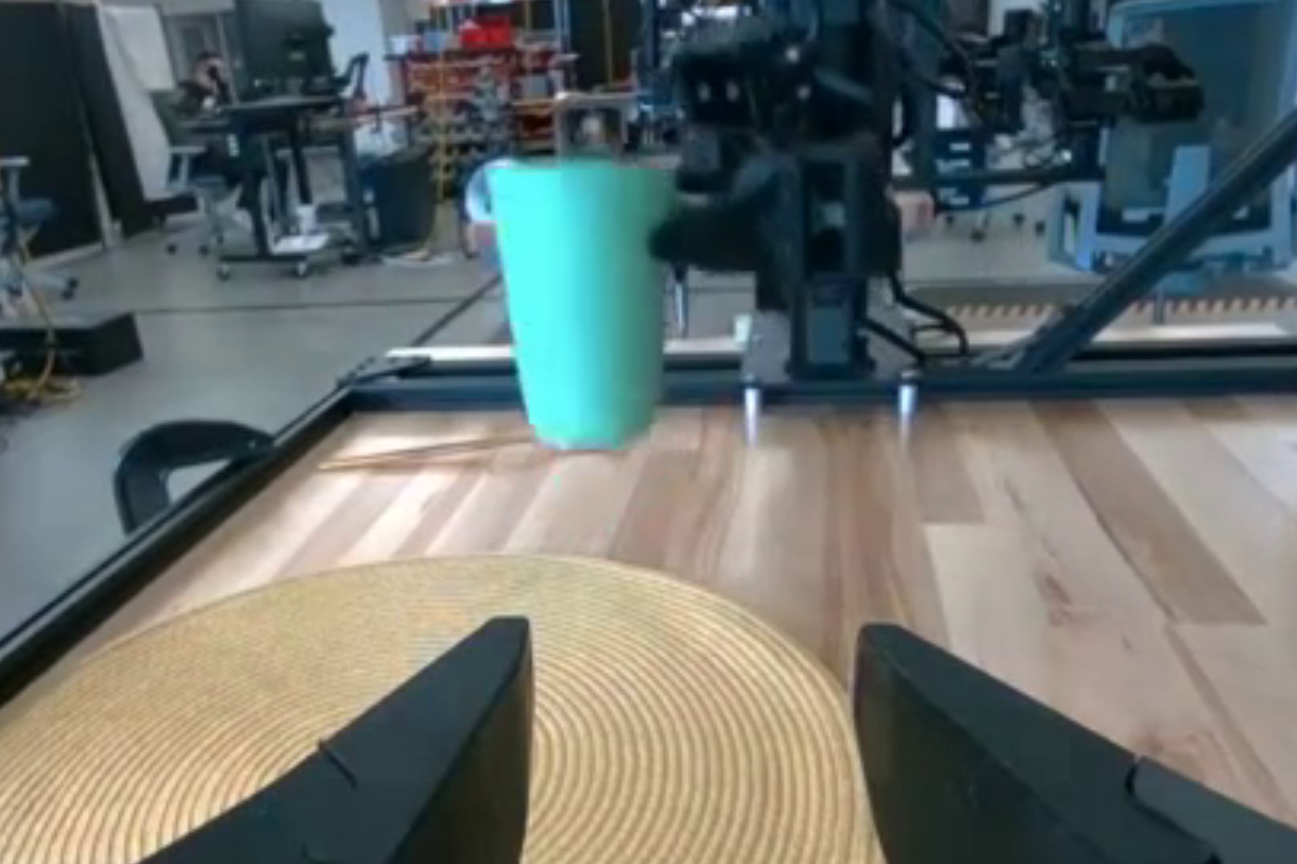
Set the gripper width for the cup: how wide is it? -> approximately 67 millimetres
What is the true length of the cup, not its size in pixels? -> approximately 127 millimetres
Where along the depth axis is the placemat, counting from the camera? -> approximately 368 millimetres
